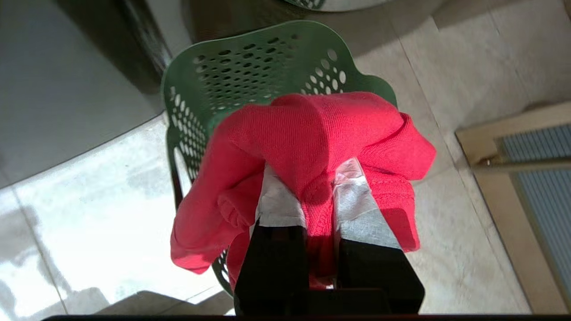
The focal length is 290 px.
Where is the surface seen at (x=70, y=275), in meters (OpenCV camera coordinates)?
(-0.479, 0.251, 0.620)

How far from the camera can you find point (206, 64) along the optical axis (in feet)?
1.418

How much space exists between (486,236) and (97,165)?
106.5 centimetres

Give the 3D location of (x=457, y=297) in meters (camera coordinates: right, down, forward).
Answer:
(0.481, 0.391, 0.811)

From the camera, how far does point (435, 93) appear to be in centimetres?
87.5

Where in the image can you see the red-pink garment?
(312, 129)

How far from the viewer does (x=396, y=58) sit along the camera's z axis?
0.859 m

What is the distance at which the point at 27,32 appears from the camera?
266mm

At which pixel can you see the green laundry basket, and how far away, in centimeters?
(250, 62), 47.4 centimeters

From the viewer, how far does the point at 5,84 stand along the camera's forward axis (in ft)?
1.004

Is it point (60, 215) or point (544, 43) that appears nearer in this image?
point (60, 215)

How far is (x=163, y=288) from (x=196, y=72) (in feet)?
1.648

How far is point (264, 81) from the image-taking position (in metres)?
0.561

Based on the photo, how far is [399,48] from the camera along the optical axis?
864mm

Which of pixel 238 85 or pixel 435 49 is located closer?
pixel 238 85

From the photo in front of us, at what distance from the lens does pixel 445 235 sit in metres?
0.809

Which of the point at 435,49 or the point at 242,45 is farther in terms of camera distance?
the point at 435,49

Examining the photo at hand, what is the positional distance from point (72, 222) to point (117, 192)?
11.1cm

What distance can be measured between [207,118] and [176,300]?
42.6 cm
